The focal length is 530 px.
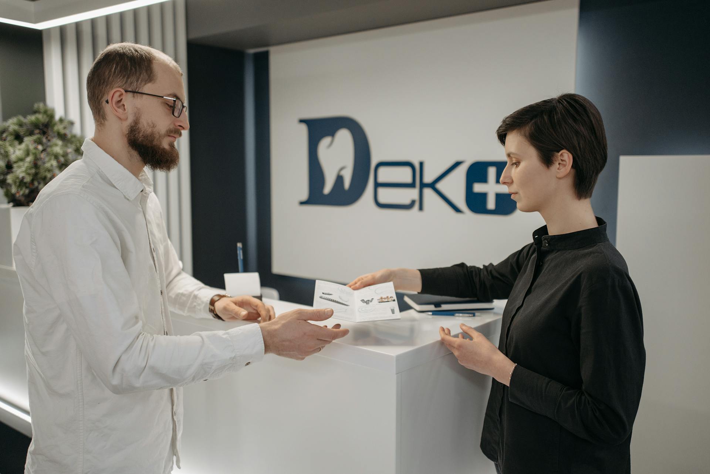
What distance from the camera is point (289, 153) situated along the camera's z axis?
520cm

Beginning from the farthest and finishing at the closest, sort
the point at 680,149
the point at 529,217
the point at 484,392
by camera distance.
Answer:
the point at 529,217 → the point at 680,149 → the point at 484,392

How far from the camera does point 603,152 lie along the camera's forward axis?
4.75ft

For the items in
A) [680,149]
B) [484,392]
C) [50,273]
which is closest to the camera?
[50,273]

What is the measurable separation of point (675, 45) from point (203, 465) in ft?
11.0

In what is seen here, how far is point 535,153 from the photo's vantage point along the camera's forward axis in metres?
1.48

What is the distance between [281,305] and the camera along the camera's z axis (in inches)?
83.6

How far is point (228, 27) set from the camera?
432 centimetres

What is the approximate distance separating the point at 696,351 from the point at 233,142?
167 inches

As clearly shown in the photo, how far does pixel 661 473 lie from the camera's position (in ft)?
8.23

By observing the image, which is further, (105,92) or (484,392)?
(484,392)

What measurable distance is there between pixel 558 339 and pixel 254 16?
143 inches

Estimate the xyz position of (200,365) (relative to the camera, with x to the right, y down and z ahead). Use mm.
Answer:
(-405, 336, 1388)

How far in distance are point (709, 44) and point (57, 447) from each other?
3604 mm

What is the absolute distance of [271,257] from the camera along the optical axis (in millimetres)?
5492

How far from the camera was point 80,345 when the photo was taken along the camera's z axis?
1.37 m

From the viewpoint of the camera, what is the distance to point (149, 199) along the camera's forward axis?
1.96 meters

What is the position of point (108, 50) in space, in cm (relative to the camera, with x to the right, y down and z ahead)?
(-73, -55, 156)

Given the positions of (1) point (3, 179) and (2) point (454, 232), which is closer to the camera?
(1) point (3, 179)

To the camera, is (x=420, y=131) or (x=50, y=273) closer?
(x=50, y=273)

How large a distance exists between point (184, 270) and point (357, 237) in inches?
62.9

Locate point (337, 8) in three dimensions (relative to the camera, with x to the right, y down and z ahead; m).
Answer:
(-0.12, -1.61, 3.73)

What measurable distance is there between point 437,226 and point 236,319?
8.51 ft
